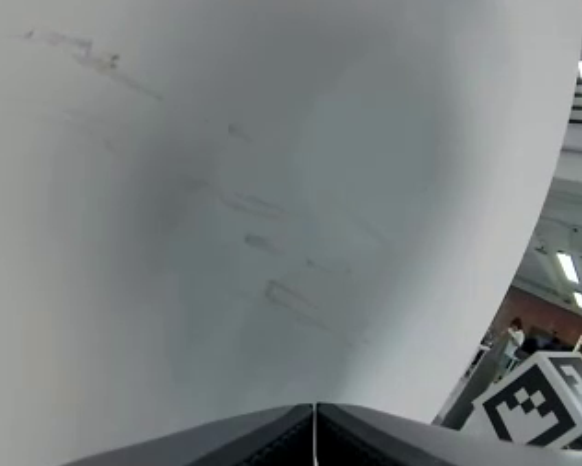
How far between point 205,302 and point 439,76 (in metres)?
0.404

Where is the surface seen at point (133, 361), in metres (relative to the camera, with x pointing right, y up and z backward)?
(-0.166, -0.129, -0.251)

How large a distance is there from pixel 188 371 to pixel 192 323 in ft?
0.198

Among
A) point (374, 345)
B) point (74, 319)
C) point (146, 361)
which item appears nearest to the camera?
point (74, 319)

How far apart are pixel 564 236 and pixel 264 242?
4773 mm

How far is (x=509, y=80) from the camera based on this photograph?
387 mm

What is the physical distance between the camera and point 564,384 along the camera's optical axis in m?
0.123

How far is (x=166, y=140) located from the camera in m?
0.231

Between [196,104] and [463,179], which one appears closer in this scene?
[196,104]

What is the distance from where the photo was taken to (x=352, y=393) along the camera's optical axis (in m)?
0.388

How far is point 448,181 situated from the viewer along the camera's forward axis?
371 millimetres

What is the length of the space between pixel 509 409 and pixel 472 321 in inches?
16.25

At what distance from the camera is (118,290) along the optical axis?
0.236 meters

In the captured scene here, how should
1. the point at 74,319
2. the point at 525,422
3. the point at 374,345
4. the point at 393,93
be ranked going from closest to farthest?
the point at 525,422
the point at 74,319
the point at 393,93
the point at 374,345

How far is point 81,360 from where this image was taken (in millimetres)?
229

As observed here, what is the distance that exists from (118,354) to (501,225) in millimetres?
639

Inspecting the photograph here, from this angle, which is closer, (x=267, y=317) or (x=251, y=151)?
(x=251, y=151)

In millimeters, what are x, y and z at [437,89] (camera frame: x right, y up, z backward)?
(190, 198, -329)

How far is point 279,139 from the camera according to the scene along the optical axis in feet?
0.883

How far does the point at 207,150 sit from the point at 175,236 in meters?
0.083

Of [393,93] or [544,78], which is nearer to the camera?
[393,93]

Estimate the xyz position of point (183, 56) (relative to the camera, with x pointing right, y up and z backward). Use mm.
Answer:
(-94, 155, -221)

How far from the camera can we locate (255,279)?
28.8cm
